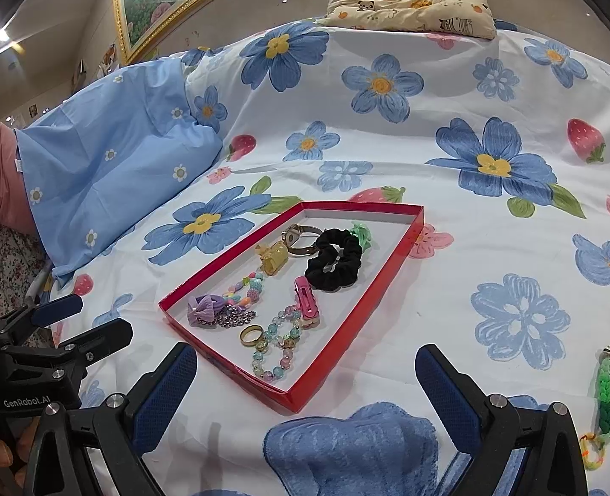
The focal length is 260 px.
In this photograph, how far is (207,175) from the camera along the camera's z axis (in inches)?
27.95

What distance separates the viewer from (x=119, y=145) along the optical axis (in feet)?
2.232

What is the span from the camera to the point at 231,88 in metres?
0.668

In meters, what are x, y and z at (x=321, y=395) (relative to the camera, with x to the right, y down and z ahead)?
(0.012, 0.102, 0.162)

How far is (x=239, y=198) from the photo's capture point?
559 mm

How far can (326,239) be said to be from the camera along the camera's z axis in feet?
1.028

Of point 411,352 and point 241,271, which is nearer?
point 411,352

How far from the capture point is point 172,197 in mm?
683

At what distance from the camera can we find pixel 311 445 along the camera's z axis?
0.111 m

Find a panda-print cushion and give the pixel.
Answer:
(409,6)

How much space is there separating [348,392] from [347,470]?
6.1 cm

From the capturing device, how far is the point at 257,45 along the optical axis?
1.879 feet

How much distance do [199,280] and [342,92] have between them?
0.513 meters

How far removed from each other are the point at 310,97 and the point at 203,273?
1.651 ft

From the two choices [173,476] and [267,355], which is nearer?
[173,476]

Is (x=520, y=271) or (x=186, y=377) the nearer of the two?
(x=186, y=377)

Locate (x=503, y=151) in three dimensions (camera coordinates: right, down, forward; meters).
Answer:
(0.414, -0.213, 0.409)

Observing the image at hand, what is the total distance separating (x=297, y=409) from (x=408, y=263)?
0.191m
